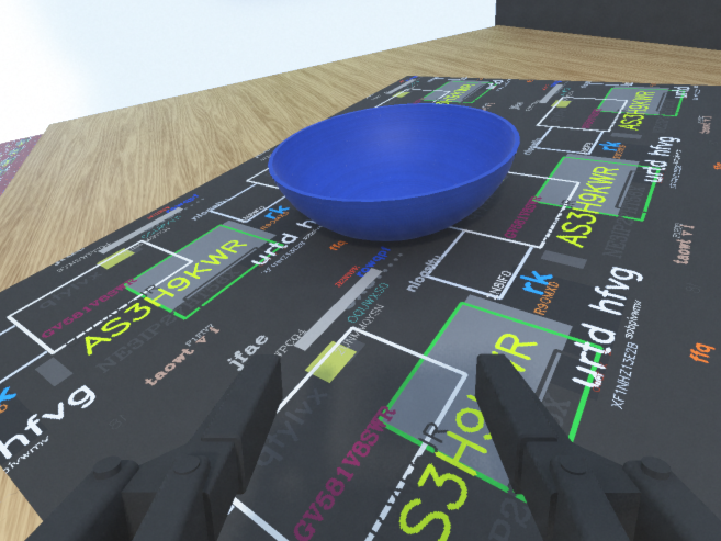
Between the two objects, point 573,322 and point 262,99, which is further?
point 262,99

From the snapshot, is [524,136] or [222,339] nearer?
[222,339]

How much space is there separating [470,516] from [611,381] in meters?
0.090

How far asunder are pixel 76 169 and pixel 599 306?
0.574m

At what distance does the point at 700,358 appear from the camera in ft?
0.631

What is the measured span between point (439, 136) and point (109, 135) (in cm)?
51.1

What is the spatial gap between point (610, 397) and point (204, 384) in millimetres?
193

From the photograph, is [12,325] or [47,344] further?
[12,325]

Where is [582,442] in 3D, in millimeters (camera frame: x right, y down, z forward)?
(89, 69, 170)

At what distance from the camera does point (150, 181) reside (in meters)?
0.458

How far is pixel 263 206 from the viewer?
37.4cm

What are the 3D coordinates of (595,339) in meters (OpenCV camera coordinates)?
(0.117, 0.034, 0.209)

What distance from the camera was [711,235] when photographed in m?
0.260

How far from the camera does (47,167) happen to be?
542 mm

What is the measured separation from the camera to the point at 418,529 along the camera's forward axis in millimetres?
154

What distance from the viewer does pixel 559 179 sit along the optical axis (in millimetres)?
343

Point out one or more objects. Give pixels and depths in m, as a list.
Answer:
- bowl [395, 168]: 0.373 m

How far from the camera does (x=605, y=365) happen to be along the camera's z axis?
0.644 feet
